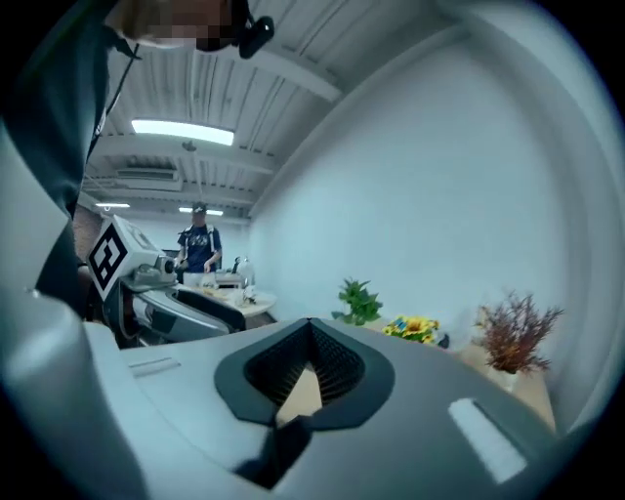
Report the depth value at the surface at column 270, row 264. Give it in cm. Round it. 263 cm
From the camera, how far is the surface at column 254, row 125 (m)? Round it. 1.59 m
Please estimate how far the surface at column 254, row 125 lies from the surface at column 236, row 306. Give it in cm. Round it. 219 cm
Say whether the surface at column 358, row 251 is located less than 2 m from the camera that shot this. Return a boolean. true
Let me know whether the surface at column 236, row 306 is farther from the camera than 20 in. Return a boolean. true
